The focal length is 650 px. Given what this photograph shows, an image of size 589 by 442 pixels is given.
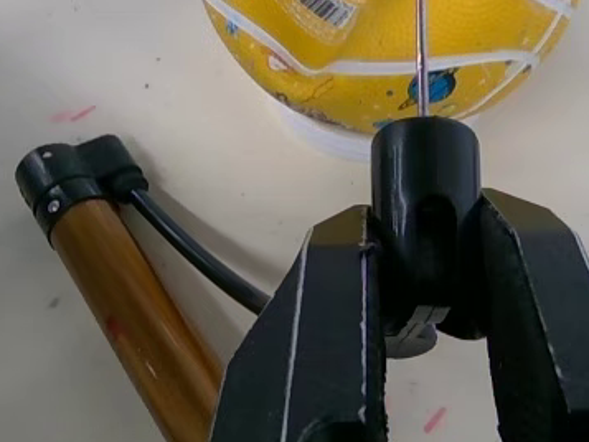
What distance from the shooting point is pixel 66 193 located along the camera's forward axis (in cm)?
26.9

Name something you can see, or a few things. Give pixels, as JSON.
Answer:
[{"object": "needle", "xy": [421, 51]}]

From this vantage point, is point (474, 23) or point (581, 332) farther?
point (474, 23)

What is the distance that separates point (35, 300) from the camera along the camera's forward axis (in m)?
0.27

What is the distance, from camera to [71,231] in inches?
10.26

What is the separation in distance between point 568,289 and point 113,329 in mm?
196

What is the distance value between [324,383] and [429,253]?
0.103 feet

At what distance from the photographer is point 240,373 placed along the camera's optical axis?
6.8cm

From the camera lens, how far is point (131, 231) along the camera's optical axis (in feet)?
0.93

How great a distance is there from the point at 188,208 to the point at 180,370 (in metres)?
0.09

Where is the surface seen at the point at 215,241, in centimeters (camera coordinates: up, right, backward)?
(-0.8, -3.3, -27.9)

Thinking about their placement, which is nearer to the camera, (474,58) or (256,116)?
(474,58)

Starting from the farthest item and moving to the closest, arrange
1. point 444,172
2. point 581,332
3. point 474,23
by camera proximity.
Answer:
1. point 474,23
2. point 444,172
3. point 581,332

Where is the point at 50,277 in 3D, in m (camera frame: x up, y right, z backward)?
(-0.023, -0.098, -0.275)

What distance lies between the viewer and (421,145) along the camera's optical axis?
0.09 m

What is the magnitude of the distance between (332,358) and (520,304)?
0.02 meters

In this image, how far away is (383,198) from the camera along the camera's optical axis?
0.311 feet

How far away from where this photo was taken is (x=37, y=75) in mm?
346
